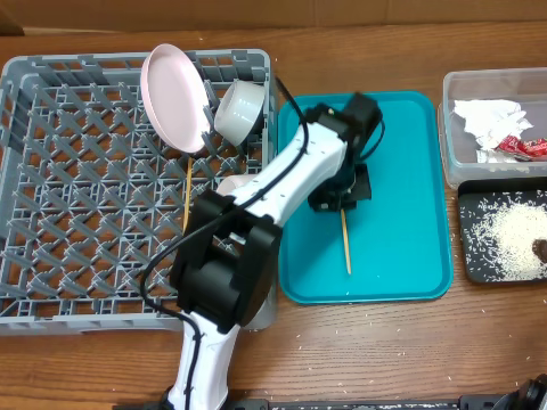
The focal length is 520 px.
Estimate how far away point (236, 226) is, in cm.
54.2
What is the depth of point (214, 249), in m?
0.549
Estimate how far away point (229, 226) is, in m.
0.547
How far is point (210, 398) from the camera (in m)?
0.649
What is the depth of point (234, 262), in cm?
54.2
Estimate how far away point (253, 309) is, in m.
0.544
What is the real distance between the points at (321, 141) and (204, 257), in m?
0.200
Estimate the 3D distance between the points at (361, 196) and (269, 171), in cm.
27.5
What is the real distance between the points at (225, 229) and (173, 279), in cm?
7.3
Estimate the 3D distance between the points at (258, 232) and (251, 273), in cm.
4.2
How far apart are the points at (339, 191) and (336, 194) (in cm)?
0.8
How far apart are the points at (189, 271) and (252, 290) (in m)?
0.072
